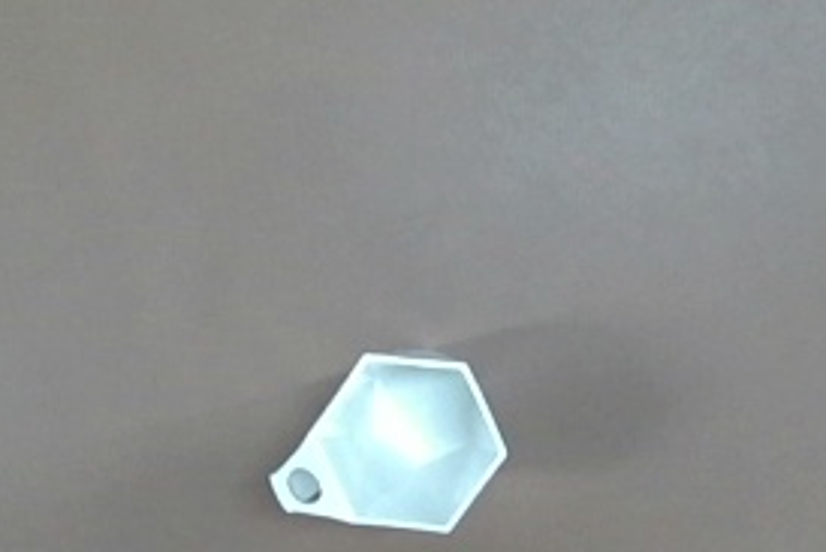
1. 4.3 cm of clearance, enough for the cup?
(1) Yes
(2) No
(2) No
